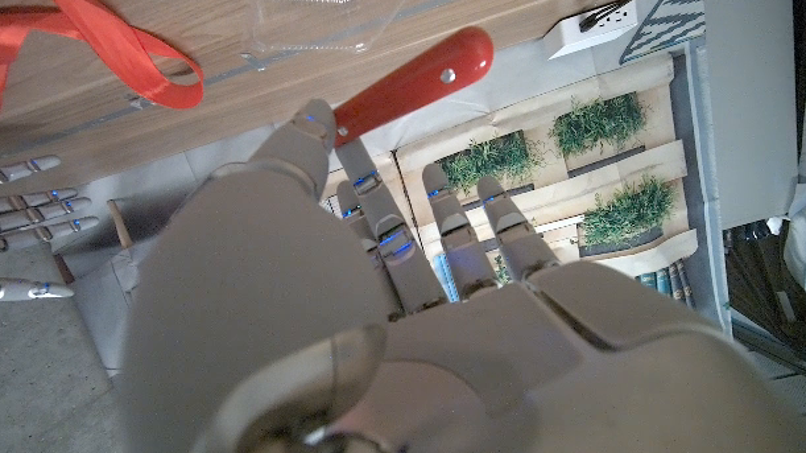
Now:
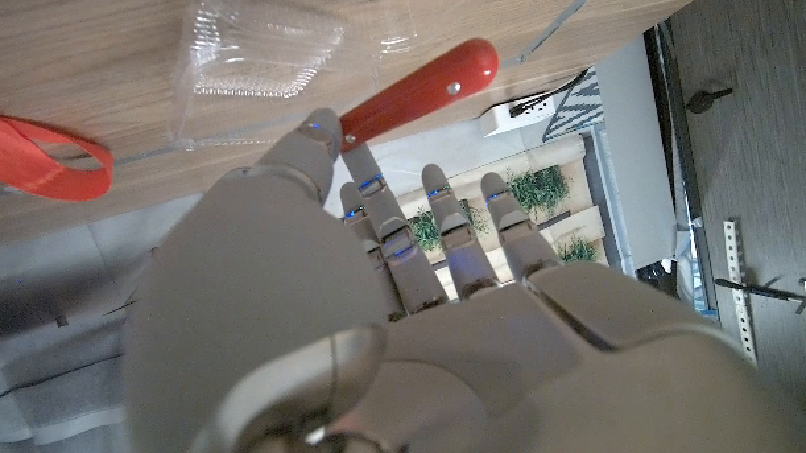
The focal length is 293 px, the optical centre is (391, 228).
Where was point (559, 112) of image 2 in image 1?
[645, 27]
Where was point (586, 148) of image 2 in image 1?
[675, 70]
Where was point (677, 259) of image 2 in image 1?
[791, 218]
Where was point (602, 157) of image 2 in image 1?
[695, 81]
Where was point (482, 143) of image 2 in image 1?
[544, 67]
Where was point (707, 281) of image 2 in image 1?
out of view
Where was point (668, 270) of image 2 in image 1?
[775, 231]
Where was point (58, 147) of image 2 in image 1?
[165, 62]
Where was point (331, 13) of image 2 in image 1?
out of view
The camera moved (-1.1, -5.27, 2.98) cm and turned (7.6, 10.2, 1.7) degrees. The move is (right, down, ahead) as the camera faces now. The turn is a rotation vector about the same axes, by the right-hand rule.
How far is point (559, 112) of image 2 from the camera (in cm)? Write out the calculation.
Match in image 1: (645, 27)
Lens distortion: small, but non-square pixels can throw off triangulation
Depth ≈ 73.7 cm
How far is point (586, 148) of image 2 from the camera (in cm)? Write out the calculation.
Match in image 1: (675, 70)
Lens distortion: small, but non-square pixels can throw off triangulation
Depth ≈ 76.1 cm
